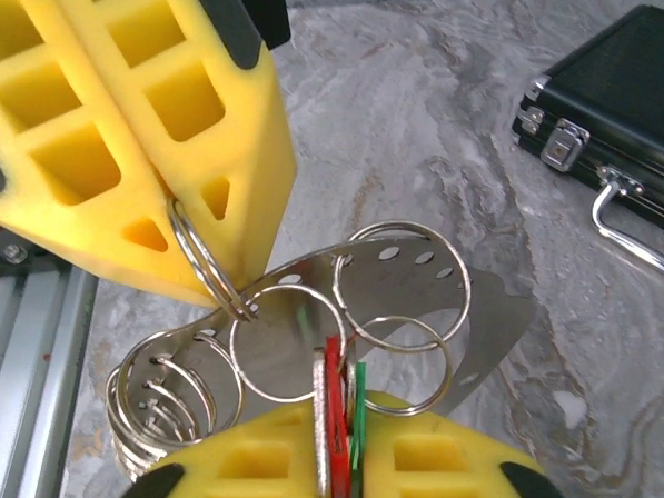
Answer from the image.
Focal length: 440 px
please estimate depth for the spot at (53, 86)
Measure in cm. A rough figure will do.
roughly 7 cm

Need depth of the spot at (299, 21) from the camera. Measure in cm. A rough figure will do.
roughly 53 cm

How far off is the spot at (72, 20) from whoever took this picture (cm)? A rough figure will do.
roughly 7 cm

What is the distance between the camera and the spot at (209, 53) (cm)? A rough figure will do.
roughly 7 cm

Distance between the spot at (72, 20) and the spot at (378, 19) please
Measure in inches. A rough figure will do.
roughly 21 in

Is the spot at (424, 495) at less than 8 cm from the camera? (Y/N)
Y

